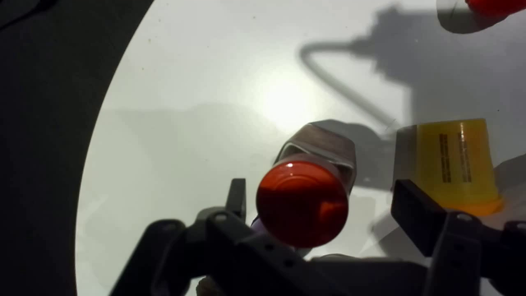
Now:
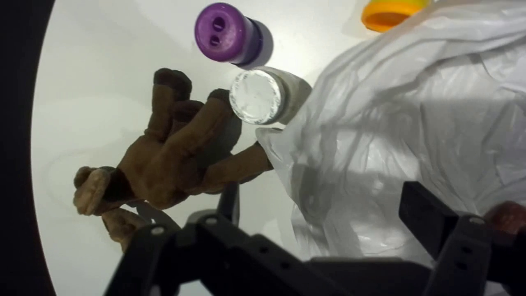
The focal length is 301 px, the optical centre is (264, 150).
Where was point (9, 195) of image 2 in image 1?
out of view
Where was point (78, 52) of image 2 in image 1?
[109, 270]
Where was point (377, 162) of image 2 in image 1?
out of view
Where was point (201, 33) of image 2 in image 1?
hidden
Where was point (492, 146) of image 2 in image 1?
out of view
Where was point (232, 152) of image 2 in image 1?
out of view
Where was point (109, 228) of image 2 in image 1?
out of view
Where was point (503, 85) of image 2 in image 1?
out of view
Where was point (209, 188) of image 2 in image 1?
out of view
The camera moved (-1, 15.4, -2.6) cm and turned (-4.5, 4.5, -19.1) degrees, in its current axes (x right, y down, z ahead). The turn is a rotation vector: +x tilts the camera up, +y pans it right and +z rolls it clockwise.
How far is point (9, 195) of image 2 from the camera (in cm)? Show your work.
Match in image 1: out of view, so can't triangulate
Depth ≈ 44.0 cm
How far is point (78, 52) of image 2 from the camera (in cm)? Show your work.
Match in image 1: (109, 270)
Lens distortion: small
With the camera's turn undone = (109, 270) rotated by (4.5, -4.5, 19.1) degrees = (54, 187)
Shift in y = 187 - 52 = 135 px
Pixels from centre = 187 - 150 = 37 px
Depth = (focal length · move down - pixels from centre · move ahead) / shift = (301 · 15.4 - 37 · (-2.6)) / 135 = (4635.4 - (-96.2)) / 135 = 4731.6 / 135 = 35.0 cm
